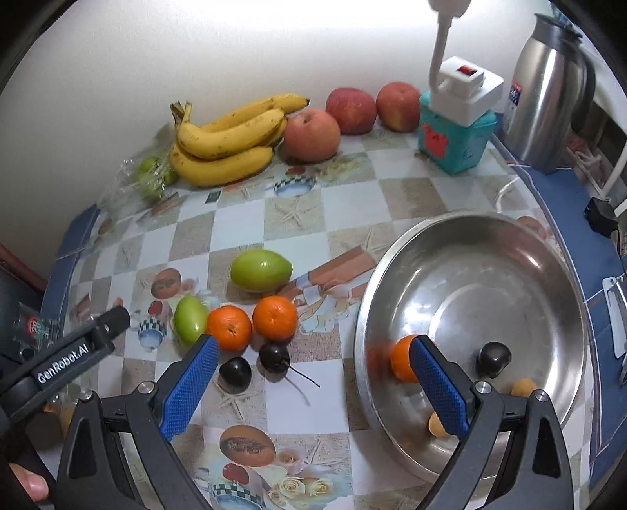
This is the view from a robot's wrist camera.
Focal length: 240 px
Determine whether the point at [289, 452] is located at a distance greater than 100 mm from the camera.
Yes.
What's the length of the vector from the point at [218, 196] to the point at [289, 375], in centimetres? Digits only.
24.2
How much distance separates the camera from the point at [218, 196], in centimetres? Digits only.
29.6
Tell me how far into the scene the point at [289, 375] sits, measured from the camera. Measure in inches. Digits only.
7.3
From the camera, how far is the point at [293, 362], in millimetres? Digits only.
189
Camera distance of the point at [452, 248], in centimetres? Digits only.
19.6
